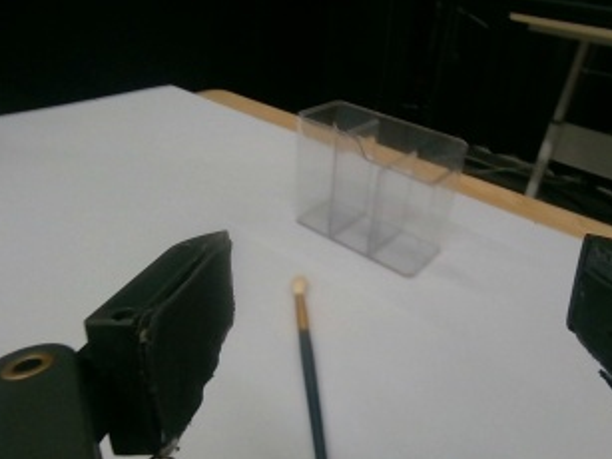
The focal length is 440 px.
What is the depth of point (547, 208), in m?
0.526
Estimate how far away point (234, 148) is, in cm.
52.5
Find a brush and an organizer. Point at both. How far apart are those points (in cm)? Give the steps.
Brush: at (307, 366), depth ≈ 26.2 cm
Organizer: at (381, 184), depth ≈ 32.4 cm
Gap in the image plane ≈ 12.7 cm
Depth gap = 32.4 - 26.2 = 6.2 cm
Total distance = √(gap in the image plane² + depth gap²) = √(12.7² + 6.2²) = 14.1 cm
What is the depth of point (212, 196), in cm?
42.4
